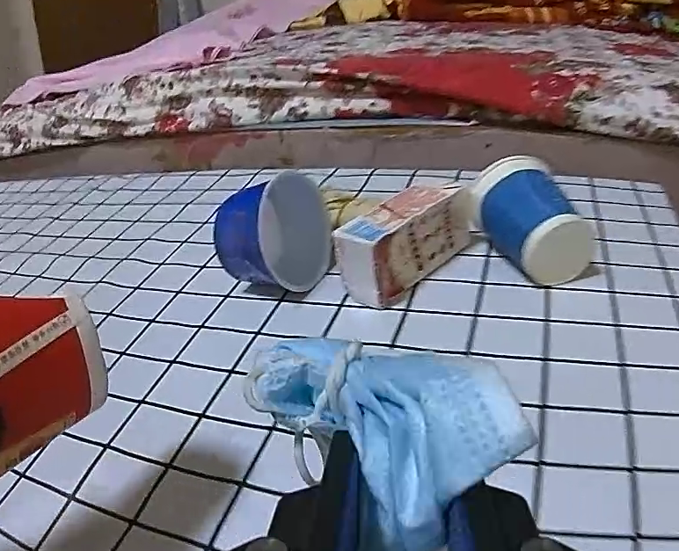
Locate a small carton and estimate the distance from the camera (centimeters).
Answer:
[405,245], 35.3 centimeters

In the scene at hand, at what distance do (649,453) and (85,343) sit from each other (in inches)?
9.77

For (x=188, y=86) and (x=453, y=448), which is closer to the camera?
(x=453, y=448)

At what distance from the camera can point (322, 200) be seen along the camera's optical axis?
399 mm

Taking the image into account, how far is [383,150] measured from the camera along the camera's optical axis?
618mm

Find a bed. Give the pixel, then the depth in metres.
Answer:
(479, 91), 0.575 metres

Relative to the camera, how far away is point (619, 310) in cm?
31.2

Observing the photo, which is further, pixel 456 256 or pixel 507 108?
pixel 507 108

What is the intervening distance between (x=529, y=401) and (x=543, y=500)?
0.06 meters

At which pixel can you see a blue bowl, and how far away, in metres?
[273, 232], 0.351 metres

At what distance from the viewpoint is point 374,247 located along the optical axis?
33.0 cm

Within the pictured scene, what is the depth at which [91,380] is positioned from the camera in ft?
0.59

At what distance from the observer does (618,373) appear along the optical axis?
0.871ft

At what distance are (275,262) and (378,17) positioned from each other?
3.748 feet

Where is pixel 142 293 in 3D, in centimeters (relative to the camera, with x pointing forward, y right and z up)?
(41.4, -15.9, -1.3)

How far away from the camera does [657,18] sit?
3.444ft

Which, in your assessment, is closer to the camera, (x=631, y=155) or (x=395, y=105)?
(x=631, y=155)

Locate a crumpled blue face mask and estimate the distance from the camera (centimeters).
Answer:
(409, 416), 10.3 centimeters

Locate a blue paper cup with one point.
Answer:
(532, 219)

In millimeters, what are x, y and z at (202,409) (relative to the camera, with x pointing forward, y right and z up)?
(293, -78, -74)

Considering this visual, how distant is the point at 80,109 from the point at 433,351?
0.73m

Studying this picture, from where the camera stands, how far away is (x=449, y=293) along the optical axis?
1.167 feet
